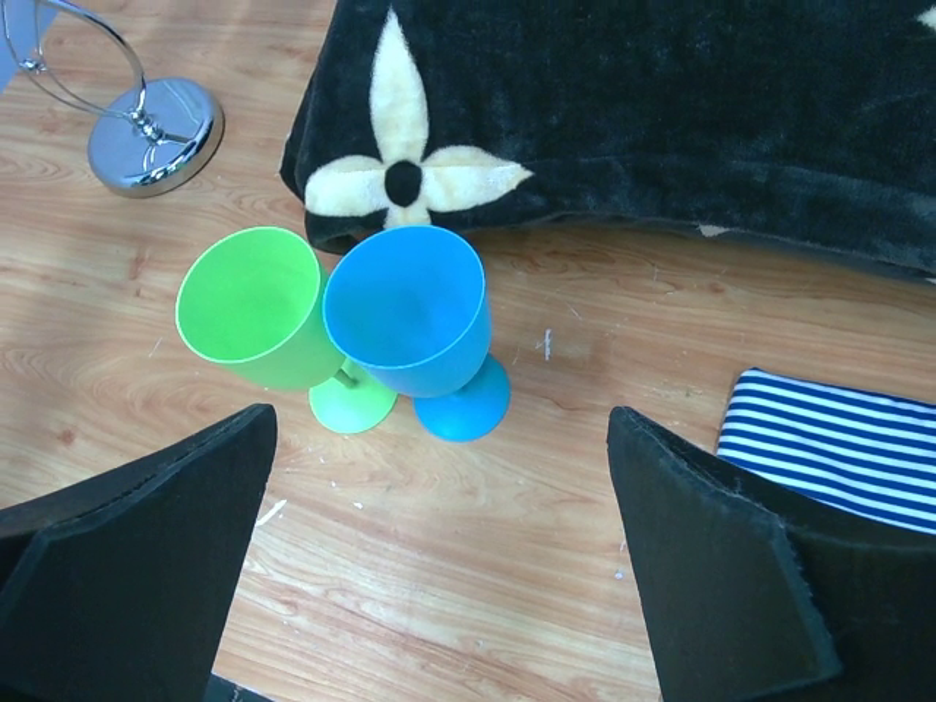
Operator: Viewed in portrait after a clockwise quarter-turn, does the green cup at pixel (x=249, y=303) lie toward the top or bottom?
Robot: top
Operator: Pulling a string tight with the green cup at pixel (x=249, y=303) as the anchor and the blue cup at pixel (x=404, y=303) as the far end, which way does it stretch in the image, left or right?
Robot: right
